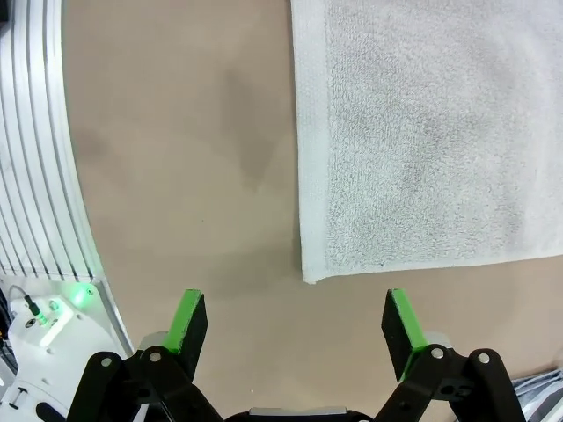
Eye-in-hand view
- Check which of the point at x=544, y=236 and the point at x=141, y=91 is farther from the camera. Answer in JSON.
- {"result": "point at x=544, y=236"}
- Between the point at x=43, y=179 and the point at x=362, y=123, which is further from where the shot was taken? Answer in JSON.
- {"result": "point at x=43, y=179"}
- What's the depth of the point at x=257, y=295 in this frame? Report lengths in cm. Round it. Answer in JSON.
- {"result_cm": 22}
